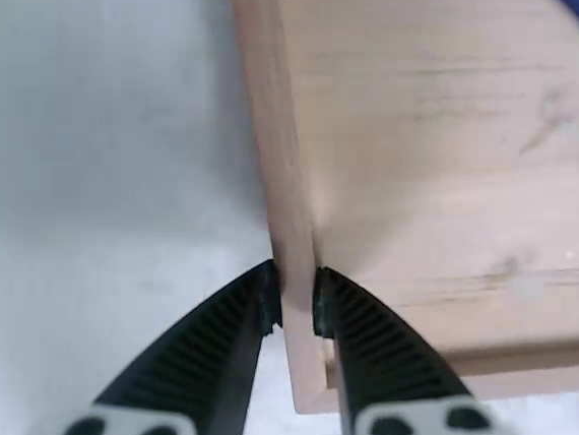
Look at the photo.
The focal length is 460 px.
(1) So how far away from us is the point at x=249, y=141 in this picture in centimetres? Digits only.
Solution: 12.6
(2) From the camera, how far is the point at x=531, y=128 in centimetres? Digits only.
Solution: 12.8
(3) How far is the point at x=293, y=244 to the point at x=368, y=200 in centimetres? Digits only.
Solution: 2.7
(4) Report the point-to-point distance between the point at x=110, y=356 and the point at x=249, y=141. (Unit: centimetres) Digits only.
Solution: 8.6
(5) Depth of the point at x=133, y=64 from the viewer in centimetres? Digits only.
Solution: 11.6
